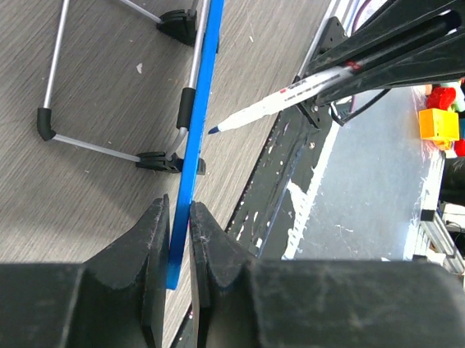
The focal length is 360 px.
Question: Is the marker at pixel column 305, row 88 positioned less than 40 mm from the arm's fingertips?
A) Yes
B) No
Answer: B)

